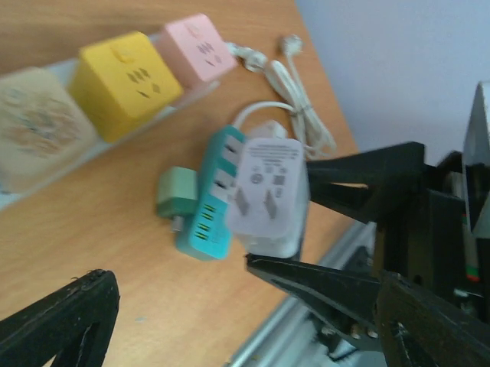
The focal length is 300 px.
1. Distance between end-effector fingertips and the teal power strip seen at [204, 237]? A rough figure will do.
approximately 21 cm
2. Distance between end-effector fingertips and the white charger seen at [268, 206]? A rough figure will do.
approximately 4 cm
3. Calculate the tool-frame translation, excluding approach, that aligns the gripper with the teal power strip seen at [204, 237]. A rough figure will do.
left 4 cm and down 11 cm
